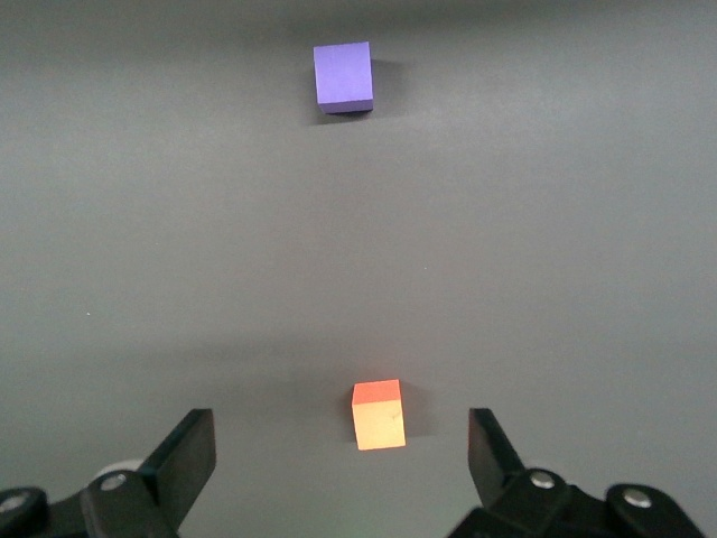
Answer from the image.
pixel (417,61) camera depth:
523 mm
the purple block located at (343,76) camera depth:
476 mm
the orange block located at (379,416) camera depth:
542 mm
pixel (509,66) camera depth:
520 mm
